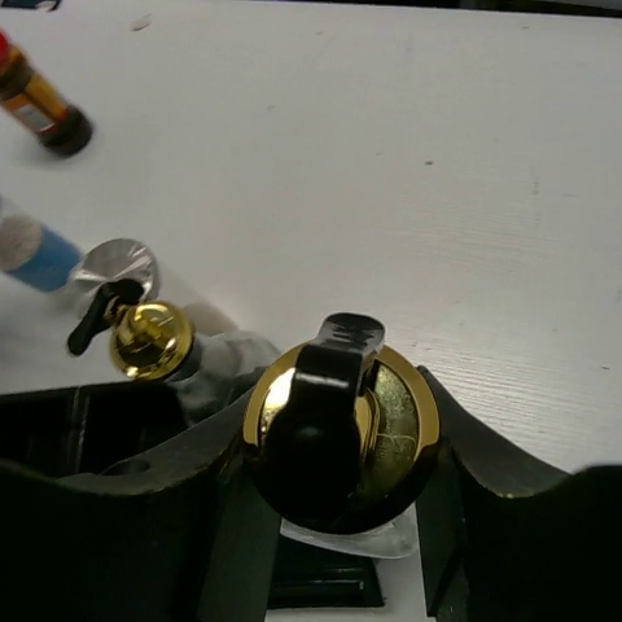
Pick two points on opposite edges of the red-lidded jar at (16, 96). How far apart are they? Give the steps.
Actual size ~ 5.5 cm
Edges: (3, 110), (39, 74)
Size in pixels = sqrt((39 - 3)**2 + (110 - 74)**2) = 51 px
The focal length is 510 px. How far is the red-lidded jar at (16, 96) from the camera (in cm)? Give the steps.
Depth = focal length * actual size / size in pixels = 510 * 5.5 / 51 = 55.0 cm
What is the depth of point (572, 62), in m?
0.540
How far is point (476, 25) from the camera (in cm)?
58.0
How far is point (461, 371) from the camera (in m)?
0.451
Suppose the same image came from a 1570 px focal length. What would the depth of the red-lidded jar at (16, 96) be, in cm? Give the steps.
Depth = focal length * actual size / size in pixels = 1570 * 5.5 / 51 = 169.3 cm
